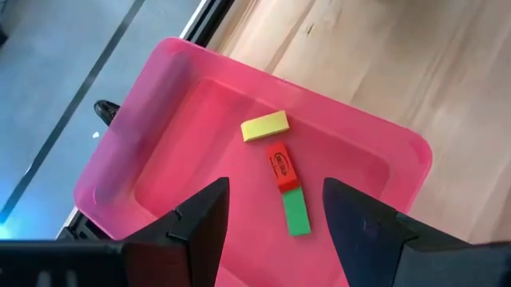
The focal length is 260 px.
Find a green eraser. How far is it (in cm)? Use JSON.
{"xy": [299, 226], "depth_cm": 23.6}
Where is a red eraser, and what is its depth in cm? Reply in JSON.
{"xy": [288, 182], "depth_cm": 24.1}
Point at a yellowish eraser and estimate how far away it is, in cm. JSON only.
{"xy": [268, 124], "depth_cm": 26.6}
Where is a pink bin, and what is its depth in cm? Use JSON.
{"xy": [172, 146], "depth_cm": 30.1}
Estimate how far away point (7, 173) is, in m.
1.652
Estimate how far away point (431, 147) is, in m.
0.226
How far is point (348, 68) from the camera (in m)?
0.262
